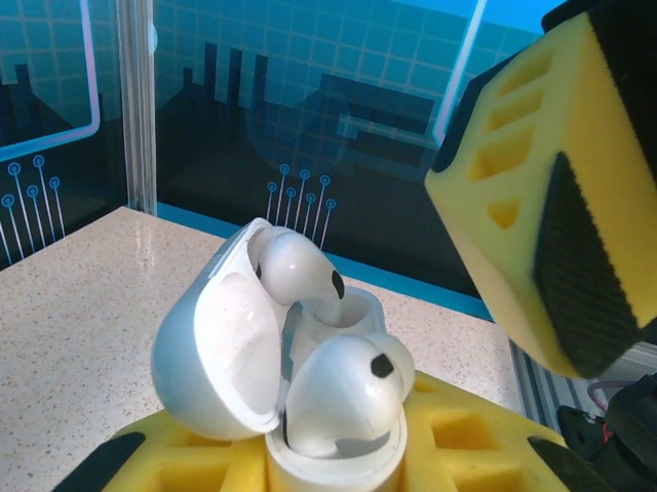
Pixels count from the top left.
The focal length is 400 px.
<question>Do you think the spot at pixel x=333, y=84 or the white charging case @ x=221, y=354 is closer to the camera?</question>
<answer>The white charging case @ x=221, y=354</answer>
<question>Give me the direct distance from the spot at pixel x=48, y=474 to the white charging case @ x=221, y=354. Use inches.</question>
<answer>Approx. 15.6 in</answer>
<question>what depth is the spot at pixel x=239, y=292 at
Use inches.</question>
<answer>Approx. 2.9 in</answer>
